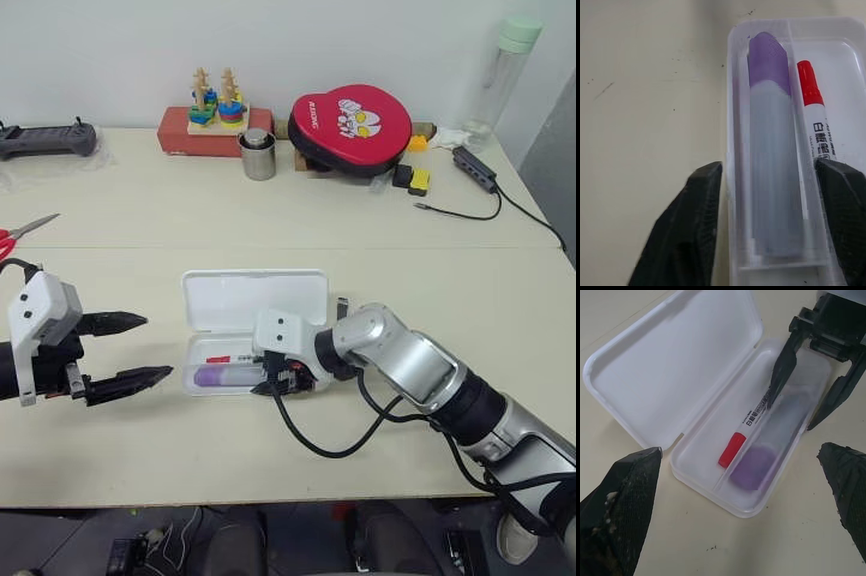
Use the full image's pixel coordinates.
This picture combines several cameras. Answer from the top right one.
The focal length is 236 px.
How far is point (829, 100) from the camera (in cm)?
14.2
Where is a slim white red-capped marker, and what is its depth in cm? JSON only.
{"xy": [816, 114], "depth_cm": 12.6}
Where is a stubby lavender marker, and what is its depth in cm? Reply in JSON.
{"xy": [771, 172], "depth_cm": 10.2}
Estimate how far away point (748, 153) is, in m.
0.12
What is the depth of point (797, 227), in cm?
9.6
